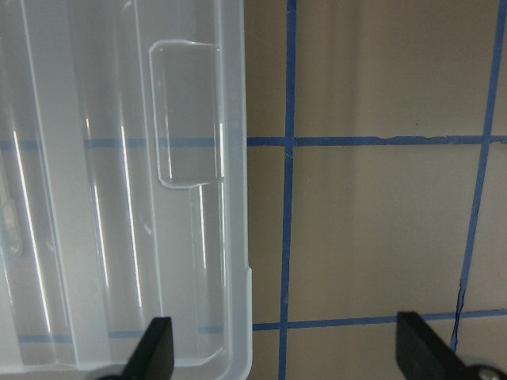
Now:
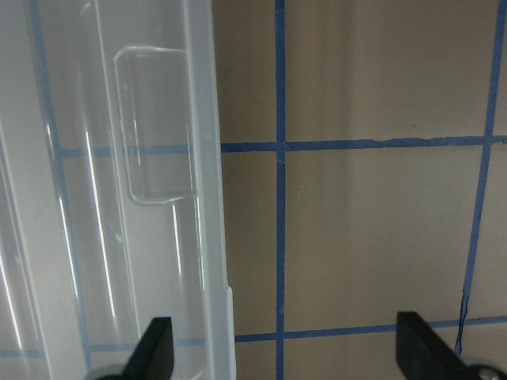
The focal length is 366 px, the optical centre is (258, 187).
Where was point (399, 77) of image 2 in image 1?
[404, 77]
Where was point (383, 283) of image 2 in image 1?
[383, 275]
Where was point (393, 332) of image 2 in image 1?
[392, 324]
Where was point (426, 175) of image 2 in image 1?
[427, 172]
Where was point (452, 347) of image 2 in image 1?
[449, 341]
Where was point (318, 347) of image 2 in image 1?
[320, 337]
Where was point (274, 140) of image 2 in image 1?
[283, 135]
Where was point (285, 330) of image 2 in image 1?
[289, 320]
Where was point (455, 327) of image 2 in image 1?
[452, 319]
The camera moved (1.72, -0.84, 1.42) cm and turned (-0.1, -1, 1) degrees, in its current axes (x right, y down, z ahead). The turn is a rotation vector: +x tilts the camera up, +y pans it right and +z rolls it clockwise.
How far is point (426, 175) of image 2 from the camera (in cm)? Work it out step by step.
Match in image 1: (427, 172)
Lens distortion: small
Corrected for the turn = (427, 172) rotated by (0.1, 1, -1) degrees = (435, 168)
Parallax in x = 435 − 426 = 9 px, too small to triangulate
Depth by eye ≈ 42.4 cm
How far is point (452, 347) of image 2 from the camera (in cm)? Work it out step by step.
Match in image 1: (449, 341)
Lens distortion: small
Corrected for the turn = (449, 341) rotated by (0.1, 1, -1) degrees = (460, 338)
Parallax in y = 338 − 347 = -9 px, too small to triangulate
Depth by eye ≈ 49.0 cm
